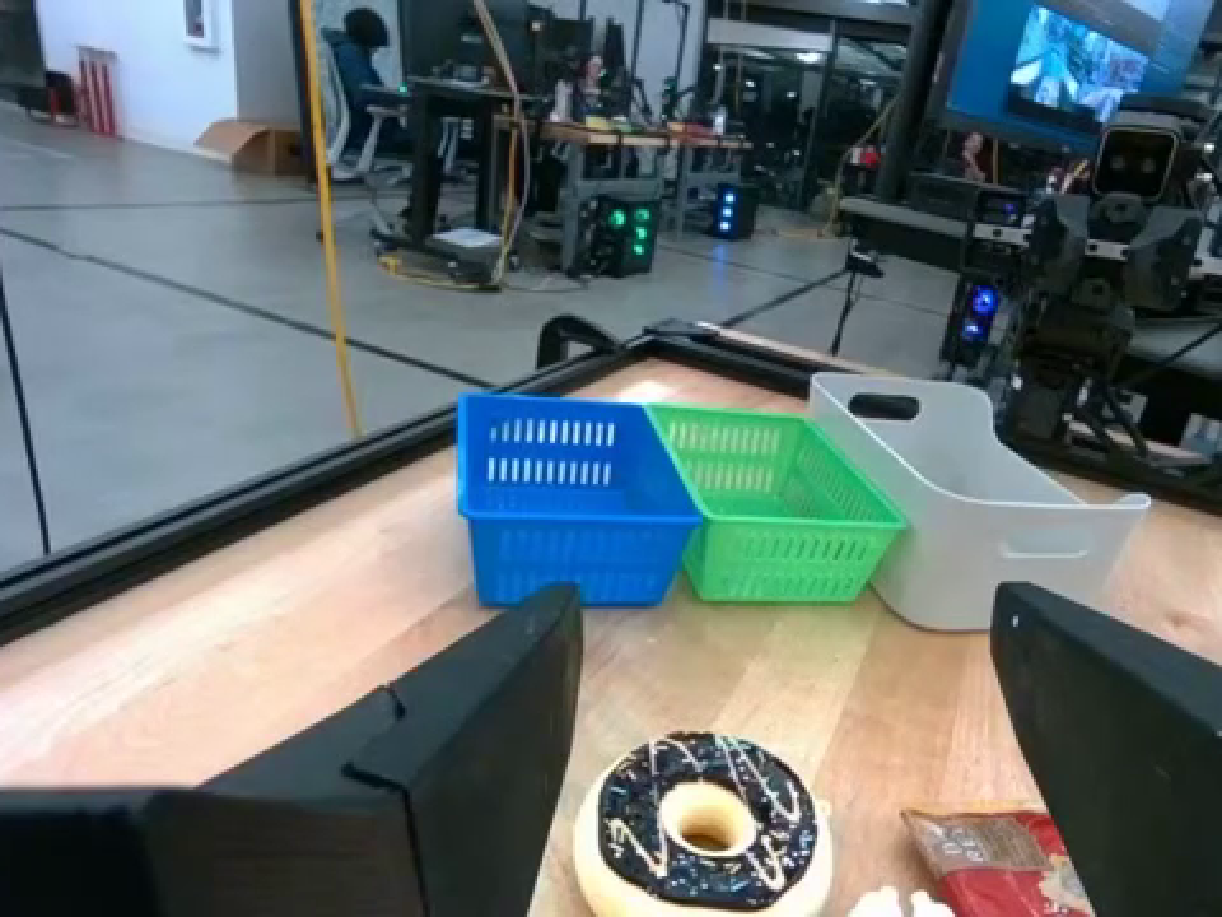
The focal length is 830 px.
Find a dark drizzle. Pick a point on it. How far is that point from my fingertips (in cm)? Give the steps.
Where the fingertips would meet: at (785, 611), depth: about 11.0 cm
Dark drizzle: at (721, 765), depth: about 28.2 cm
Ahead = object depth - fingertip depth = 28.2 - 11.0 = 17.2 cm
Right of the fingertips: about -0.6 cm
Down from the fingertips: about 8.3 cm
Distance = sqrt(ahead^2 + right^2 + down^2) = sqrt(17.2^2 + (-0.6)^2 + 8.3^2) = 19.1 cm
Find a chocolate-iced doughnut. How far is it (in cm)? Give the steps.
Position in the image: (698, 831)
Edges: (576, 825), (826, 825)
Size in the image = 826 - 576 = 250 px
Real size: about 7.9 cm
Distance = focal length * real size / size in the image = 830 * 7.9 / 250 = 26.2 cm
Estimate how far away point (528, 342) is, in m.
3.58
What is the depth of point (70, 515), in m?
1.83
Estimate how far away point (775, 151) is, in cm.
521.2
